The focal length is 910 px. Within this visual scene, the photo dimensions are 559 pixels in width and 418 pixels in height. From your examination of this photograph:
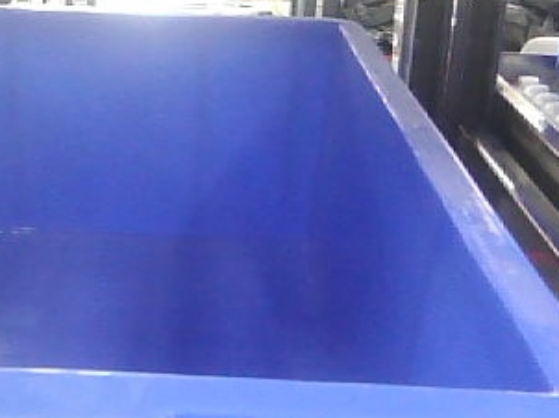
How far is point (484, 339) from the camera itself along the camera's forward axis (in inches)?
11.89

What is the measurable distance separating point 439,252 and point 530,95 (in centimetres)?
84.6

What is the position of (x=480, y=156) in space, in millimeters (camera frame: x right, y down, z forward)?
(207, -54, 983)

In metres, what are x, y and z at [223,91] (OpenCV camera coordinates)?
(-0.041, -0.086, 0.674)

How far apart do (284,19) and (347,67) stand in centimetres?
8.8

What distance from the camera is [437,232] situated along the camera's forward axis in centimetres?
36.1

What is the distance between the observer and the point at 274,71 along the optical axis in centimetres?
67.5

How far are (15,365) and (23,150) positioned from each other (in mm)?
206

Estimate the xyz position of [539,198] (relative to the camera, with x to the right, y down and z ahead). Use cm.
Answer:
(23.5, -0.8, 86.5)

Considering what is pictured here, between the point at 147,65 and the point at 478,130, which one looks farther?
the point at 478,130

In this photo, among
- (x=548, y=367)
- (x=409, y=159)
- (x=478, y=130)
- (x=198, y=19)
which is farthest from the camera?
(x=478, y=130)

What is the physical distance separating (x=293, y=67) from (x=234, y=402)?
47.1 centimetres

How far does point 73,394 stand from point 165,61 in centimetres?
46.2

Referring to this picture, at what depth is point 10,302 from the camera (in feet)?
1.927

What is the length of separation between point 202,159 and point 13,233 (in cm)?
15.3

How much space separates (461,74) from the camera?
103.5 cm

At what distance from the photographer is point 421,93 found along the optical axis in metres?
1.020

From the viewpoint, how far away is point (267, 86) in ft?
2.222

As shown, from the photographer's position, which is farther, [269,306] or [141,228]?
[141,228]

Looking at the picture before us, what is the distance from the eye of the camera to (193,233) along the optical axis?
704 mm

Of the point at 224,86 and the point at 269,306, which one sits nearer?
the point at 269,306

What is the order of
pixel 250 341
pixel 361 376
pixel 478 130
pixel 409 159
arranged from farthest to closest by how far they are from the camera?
pixel 478 130
pixel 250 341
pixel 361 376
pixel 409 159

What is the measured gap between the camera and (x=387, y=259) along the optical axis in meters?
0.448
